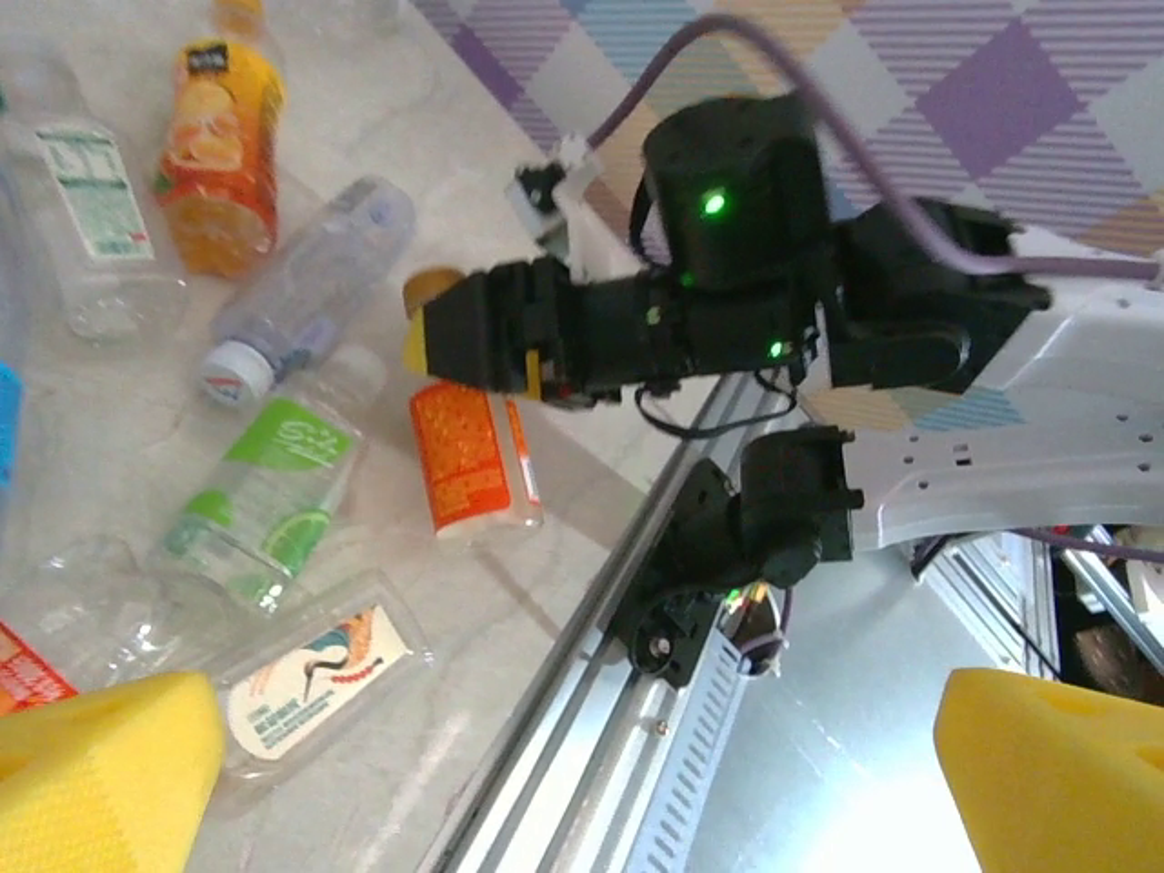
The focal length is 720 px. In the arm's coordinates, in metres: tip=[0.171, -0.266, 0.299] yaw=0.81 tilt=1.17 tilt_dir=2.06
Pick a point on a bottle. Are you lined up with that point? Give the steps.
Bottle: pixel (288, 319)
Going straight down, the gripper lands at: (142, 859)
Error right in the image ≈ -0.014 m (as if seen from straight overhead; perspective puts the point's pixel right of the landing spot)
Error up in the image ≈ 0.242 m
Image right, in the arm's axes = (cos(yaw), sin(yaw)) = (cos(0.81), sin(0.81)) = (0.689, 0.724)
Image up, in the arm's axes = (-sin(yaw), cos(yaw)) = (-0.724, 0.689)
Move = error right * image right + error up * image up = -0.014 * (0.689, 0.724) + 0.242 * (-0.724, 0.689) = (-0.185, 0.157) m
Goal = tip + move = (0.171, -0.266) + (-0.185, 0.157) = (-0.014, -0.109) m
Distance to move = sqrt((-0.185)^2 + 0.157^2) = 0.243 m
Lined up (within 0.02 m)? 0.243 >= 0.02, so no
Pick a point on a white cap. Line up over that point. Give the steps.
White cap: pixel (237, 373)
Going straight down, the gripper lands at: (142, 859)
Error right in the image ≈ -0.029 m (as if seen from straight overhead; perspective puts the point's pixel right of the landing spot)
Error up in the image ≈ 0.200 m
Image right, in the arm's axes = (cos(yaw), sin(yaw)) = (cos(0.81), sin(0.81)) = (0.689, 0.724)
Image up, in the arm's axes = (-sin(yaw), cos(yaw)) = (-0.724, 0.689)
Move = error right * image right + error up * image up = -0.029 * (0.689, 0.724) + 0.200 * (-0.724, 0.689) = (-0.165, 0.117) m
Goal = tip + move = (0.171, -0.266) + (-0.165, 0.117) = (0.006, -0.149) m
Distance to move = sqrt((-0.165)^2 + 0.117^2) = 0.202 m
Lined up to begin with (within 0.02 m)? 0.202 >= 0.02, so no
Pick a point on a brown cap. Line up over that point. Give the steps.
Brown cap: pixel (422, 282)
Going straight down, the gripper lands at: (142, 859)
Error right in the image ≈ 0.043 m
Error up in the image ≈ 0.278 m
Image right, in the arm's axes = (cos(yaw), sin(yaw)) = (cos(0.81), sin(0.81)) = (0.689, 0.724)
Image up, in the arm's axes = (-sin(yaw), cos(yaw)) = (-0.724, 0.689)
Move = error right * image right + error up * image up = 0.043 * (0.689, 0.724) + 0.278 * (-0.724, 0.689) = (-0.172, 0.223) m
Goal = tip + move = (0.171, -0.266) + (-0.172, 0.223) = (-0.001, -0.043) m
Distance to move = sqrt((-0.172)^2 + 0.223^2) = 0.282 m
Lined up to begin with (within 0.02 m)? 0.282 >= 0.02, so no
